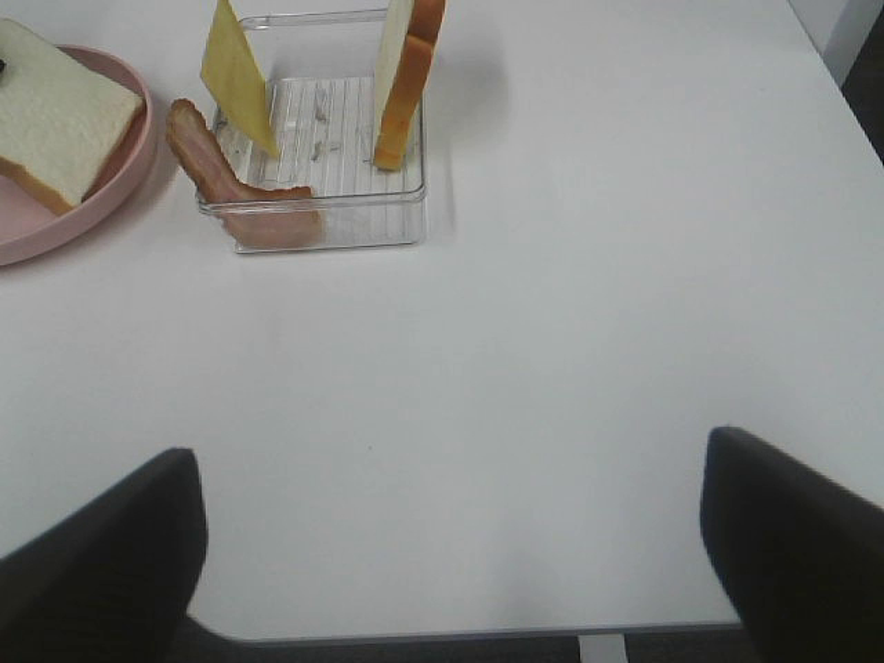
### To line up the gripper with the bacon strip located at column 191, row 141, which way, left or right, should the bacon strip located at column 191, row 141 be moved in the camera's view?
right

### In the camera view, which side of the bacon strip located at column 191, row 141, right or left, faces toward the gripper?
right

